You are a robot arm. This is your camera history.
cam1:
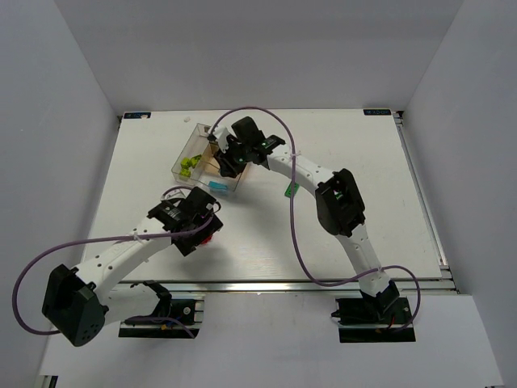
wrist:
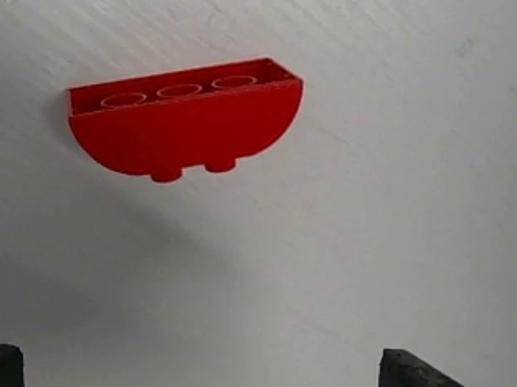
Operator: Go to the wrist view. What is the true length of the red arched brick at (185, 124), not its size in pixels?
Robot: ~6.1 centimeters
